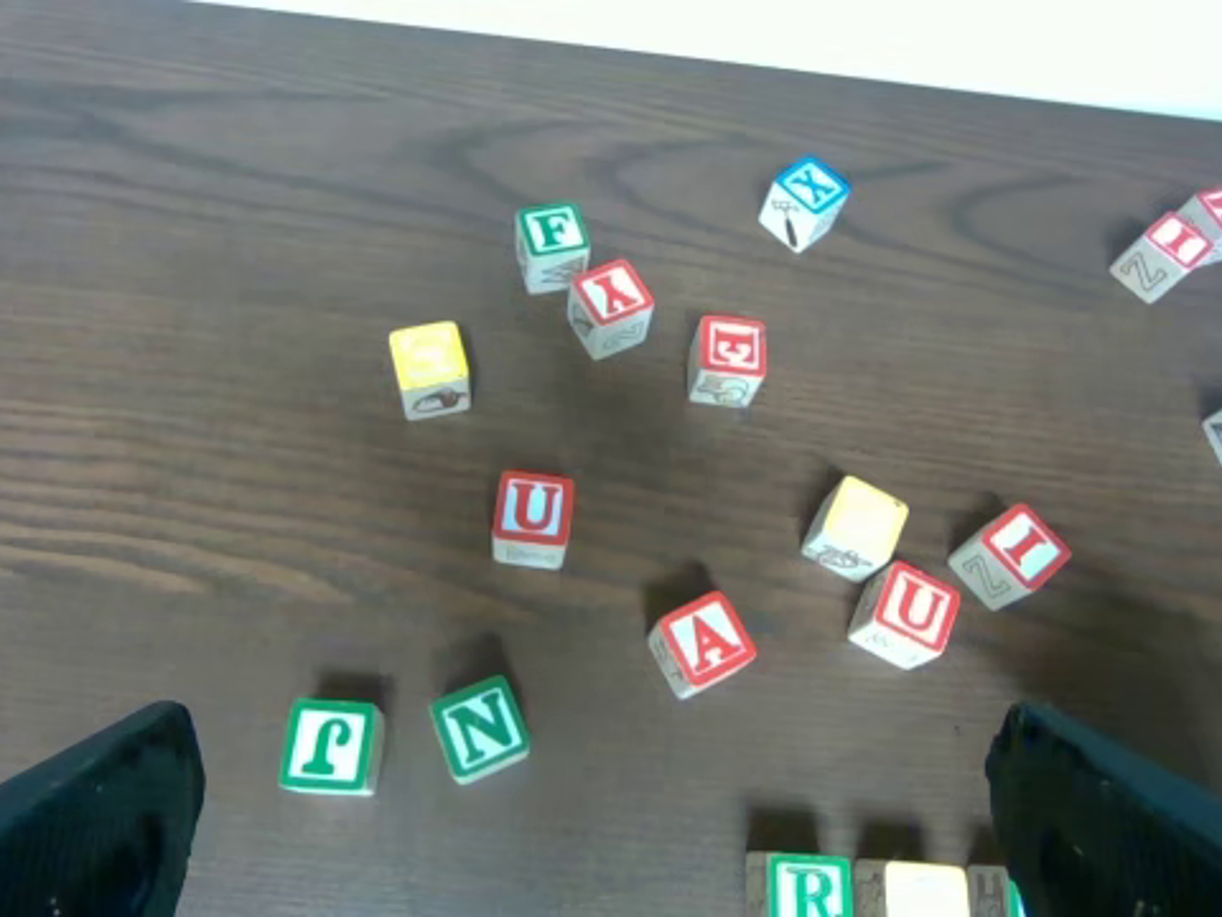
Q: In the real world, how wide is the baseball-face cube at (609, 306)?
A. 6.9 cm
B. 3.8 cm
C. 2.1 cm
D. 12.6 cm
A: B.
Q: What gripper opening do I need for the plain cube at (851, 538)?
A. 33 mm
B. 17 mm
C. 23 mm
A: A.
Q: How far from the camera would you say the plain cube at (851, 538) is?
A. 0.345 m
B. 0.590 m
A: A.
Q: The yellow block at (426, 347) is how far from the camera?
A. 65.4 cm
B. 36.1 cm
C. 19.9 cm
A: B.
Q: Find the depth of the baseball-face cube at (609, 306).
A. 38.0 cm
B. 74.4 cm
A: A.
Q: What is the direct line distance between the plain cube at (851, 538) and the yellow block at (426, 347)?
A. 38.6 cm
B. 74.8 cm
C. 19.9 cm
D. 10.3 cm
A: C.
